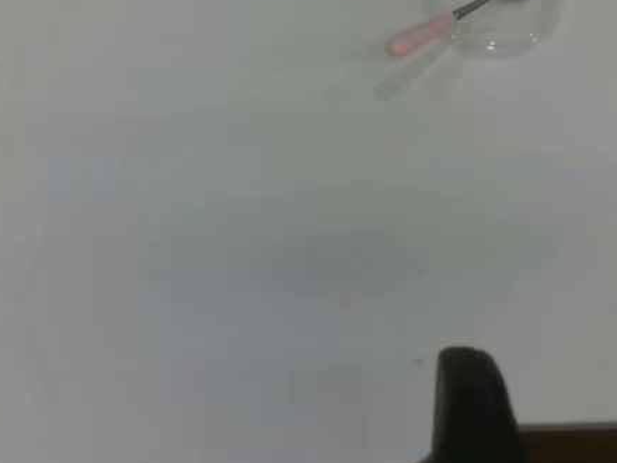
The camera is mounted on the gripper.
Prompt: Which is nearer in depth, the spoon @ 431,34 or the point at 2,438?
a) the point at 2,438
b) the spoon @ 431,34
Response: a)

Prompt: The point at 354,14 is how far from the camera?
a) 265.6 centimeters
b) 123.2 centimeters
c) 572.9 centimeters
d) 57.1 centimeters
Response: d)

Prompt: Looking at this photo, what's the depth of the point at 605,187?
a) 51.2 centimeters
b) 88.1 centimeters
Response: a)

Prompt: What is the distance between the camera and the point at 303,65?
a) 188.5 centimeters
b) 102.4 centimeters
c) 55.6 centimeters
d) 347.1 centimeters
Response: c)

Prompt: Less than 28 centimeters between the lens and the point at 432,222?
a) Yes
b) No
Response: b)

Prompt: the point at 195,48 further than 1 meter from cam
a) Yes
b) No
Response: b)

